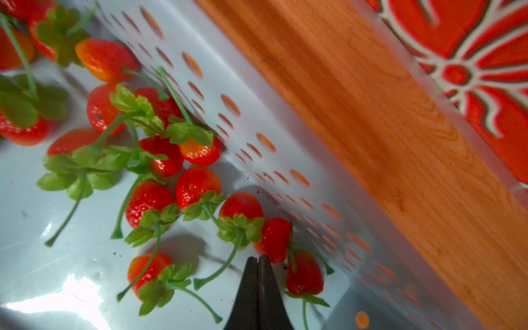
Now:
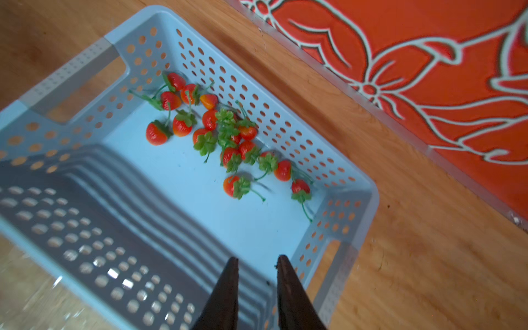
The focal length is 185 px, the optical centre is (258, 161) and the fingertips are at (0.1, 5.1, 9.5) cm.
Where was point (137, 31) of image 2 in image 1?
out of view
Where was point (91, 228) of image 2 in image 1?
out of view
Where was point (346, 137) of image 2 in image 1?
[403, 167]
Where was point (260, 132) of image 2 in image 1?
[230, 152]
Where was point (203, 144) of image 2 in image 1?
[76, 175]
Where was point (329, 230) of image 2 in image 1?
out of view
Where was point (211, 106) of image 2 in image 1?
[107, 76]
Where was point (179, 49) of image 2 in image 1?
out of view
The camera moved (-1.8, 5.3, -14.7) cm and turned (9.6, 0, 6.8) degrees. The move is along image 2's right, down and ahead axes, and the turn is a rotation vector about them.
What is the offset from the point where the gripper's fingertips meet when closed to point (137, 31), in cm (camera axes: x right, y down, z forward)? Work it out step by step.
Match in image 1: out of view, so can't triangulate
Depth: about 19.2 cm
Right of the camera: about -12.6 cm
Down from the camera: about -12.6 cm
Offset = (right, down, depth) - fingertips = (-12.6, -12.6, 19.2) - (0.1, 5.1, 9.5) = (-12.7, -17.7, 9.7) cm
Between the fingers? no
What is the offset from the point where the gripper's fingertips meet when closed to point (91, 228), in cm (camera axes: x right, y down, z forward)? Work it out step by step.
Match in image 1: out of view, so can't triangulate
Depth: about 18.4 cm
Right of the camera: about -16.6 cm
Down from the camera: about 6.3 cm
Offset = (right, down, depth) - fingertips = (-16.6, 6.3, 18.4) - (0.1, 5.1, 9.5) = (-16.7, 1.2, 8.9) cm
Between the fingers? no
